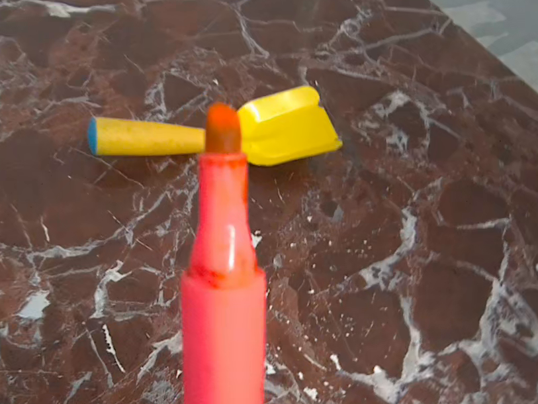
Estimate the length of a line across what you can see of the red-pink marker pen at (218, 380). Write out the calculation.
Physical size ~ 1.4 cm
Endpoints: (184, 380), (263, 380)
Size in pixels = 263 - 184 = 79 px
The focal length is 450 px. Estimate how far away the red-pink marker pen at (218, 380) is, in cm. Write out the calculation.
Depth = focal length * physical size / size in pixels = 450 * 1.4 / 79 = 8.0 cm
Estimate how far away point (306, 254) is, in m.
0.34
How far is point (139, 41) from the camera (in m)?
0.43
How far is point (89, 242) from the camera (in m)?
0.31
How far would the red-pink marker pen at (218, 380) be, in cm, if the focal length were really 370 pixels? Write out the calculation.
Depth = focal length * physical size / size in pixels = 370 * 1.4 / 79 = 6.6 cm
